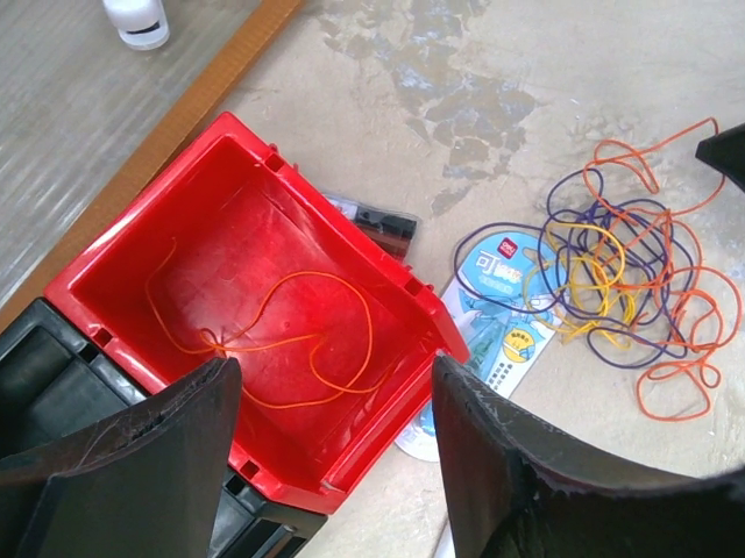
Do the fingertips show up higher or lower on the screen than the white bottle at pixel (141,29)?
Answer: Lower.
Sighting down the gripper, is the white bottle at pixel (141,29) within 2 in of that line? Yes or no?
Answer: No.
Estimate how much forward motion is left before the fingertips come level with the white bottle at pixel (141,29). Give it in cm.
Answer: 22.6 cm.
